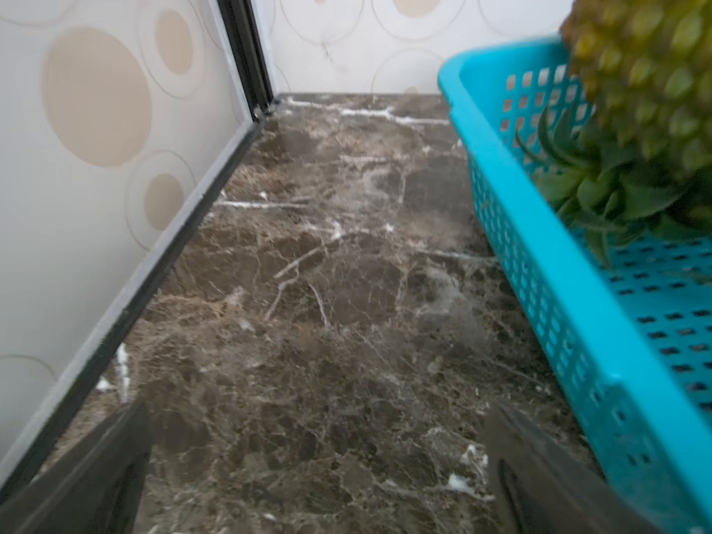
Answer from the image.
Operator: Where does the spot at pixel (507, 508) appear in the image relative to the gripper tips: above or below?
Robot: below
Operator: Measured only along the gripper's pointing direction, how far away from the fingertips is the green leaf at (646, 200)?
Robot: ~106 millimeters
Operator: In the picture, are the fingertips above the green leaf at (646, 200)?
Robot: no
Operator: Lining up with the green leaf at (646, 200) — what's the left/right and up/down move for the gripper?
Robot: right by 178 millimeters / up by 18 millimeters
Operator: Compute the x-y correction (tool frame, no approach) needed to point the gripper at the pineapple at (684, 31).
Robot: right by 147 millimeters / up by 91 millimeters
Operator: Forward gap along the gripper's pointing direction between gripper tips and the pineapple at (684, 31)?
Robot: ~91 millimeters
